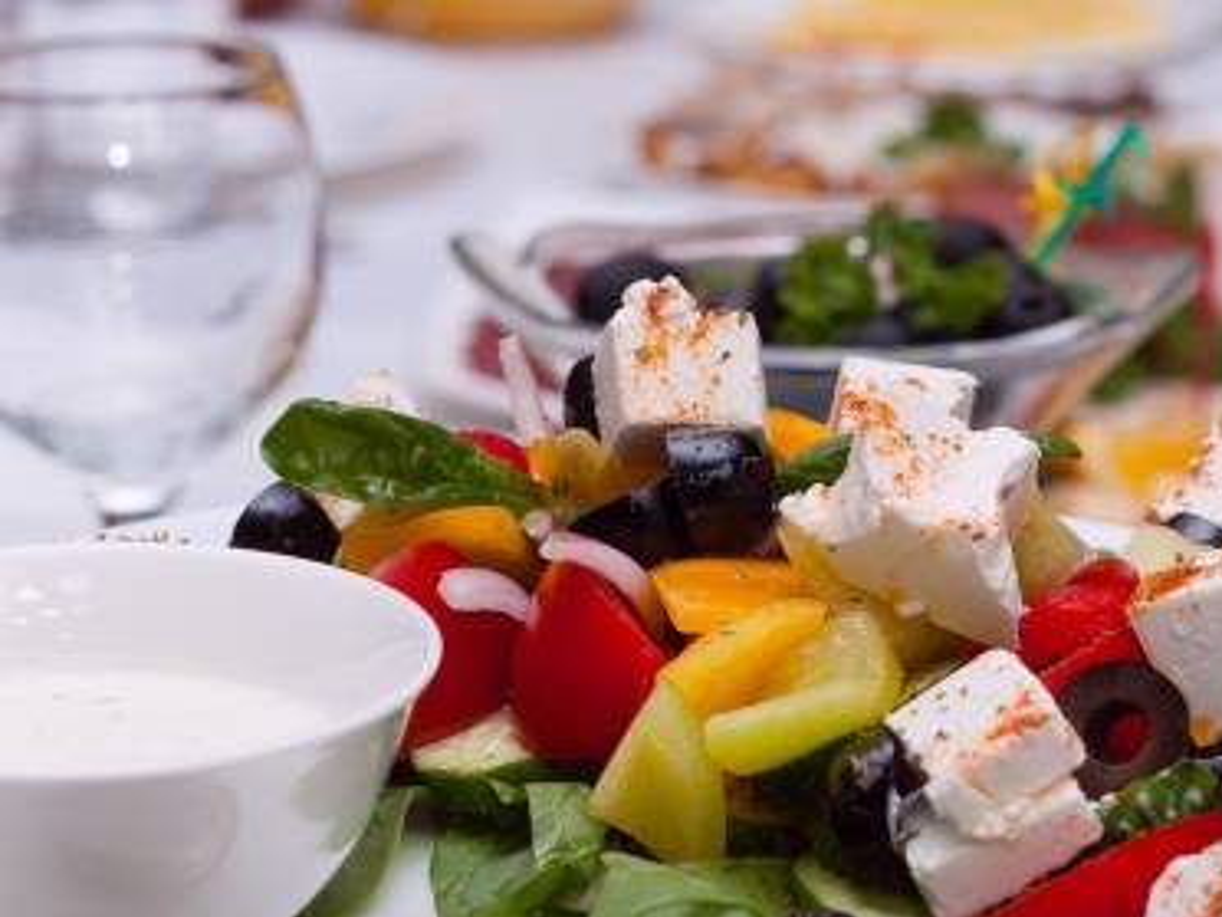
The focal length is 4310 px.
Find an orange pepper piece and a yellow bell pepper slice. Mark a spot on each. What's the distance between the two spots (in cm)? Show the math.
Orange pepper piece: pixel (721, 589), depth ≈ 85.4 cm
Yellow bell pepper slice: pixel (441, 527), depth ≈ 88.9 cm
Offset in the image plane ≈ 6.0 cm
Depth offset = 88.9 − 85.4 = 3.5 cm
Straight-line distance = √(offset in the image plane² + depth offset²) = √(6.0² + 3.5²) = 6.9 cm
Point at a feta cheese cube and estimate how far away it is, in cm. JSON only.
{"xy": [927, 520], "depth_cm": 81.2}
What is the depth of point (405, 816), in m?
0.847
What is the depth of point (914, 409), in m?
0.837
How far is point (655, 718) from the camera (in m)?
0.818
